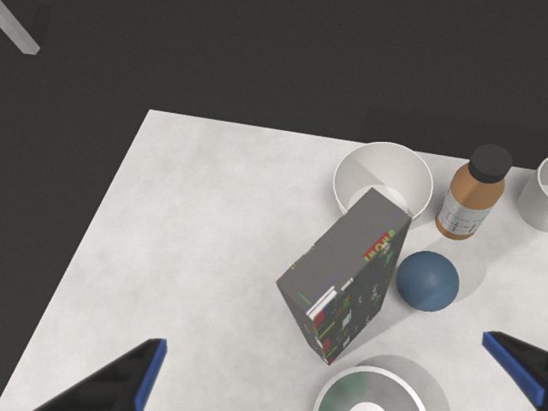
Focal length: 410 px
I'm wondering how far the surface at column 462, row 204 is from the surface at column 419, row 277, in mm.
76
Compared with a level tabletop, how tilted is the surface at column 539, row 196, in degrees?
89
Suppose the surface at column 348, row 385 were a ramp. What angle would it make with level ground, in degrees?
40
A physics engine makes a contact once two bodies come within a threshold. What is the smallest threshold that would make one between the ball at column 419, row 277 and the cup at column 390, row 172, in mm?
25
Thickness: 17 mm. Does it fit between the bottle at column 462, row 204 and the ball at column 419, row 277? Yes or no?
yes
